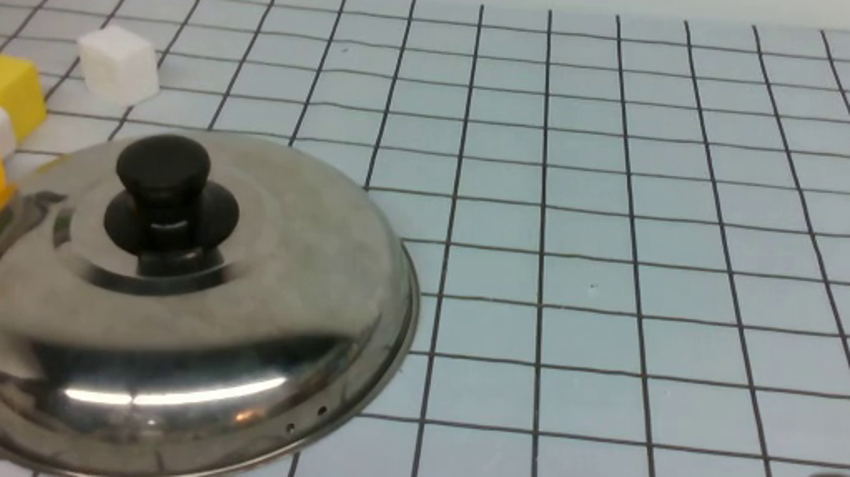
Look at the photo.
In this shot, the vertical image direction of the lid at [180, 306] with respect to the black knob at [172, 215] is down.
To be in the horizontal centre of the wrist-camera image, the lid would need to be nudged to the right.
